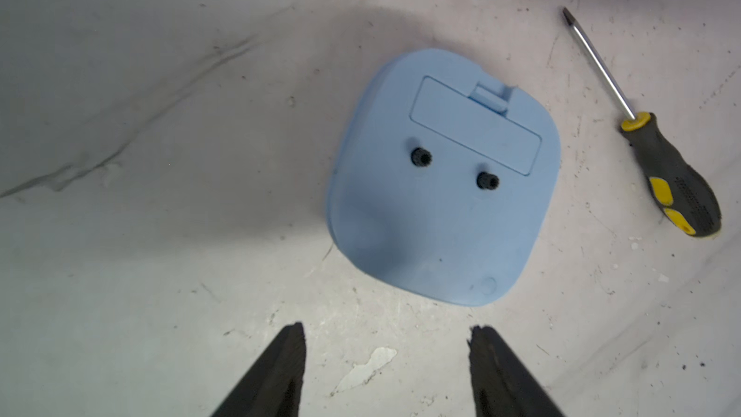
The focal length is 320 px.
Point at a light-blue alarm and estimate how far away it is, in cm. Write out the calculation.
Position in the image: (442, 200)
Edges: (400, 288), (485, 72)
Apparent span = sqrt((485 - 400)^2 + (288 - 72)^2) = 232 px
True span: about 8.6 cm
Distance = focal length * true span / apparent span = 320 * 8.6 / 232 = 11.9 cm
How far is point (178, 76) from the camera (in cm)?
13.2
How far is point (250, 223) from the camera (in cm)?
14.3
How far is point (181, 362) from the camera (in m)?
0.140
